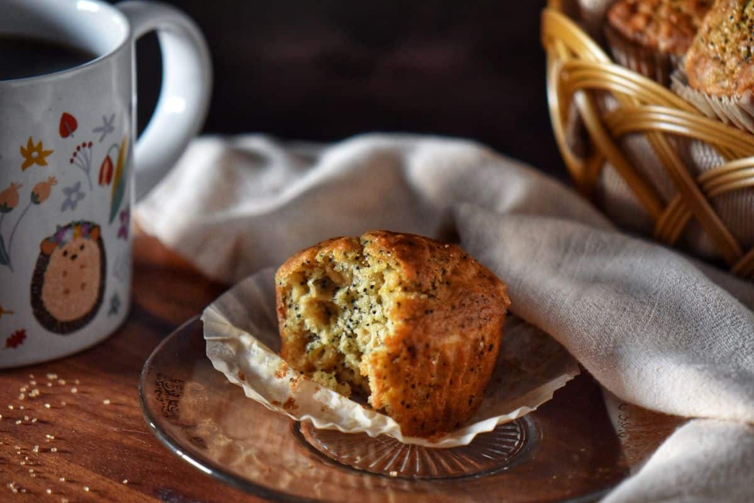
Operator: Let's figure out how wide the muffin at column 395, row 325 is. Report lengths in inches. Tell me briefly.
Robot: Around 2.7 in, I'd say.
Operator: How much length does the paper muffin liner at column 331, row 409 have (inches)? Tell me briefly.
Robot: I'd say 4.2 in.
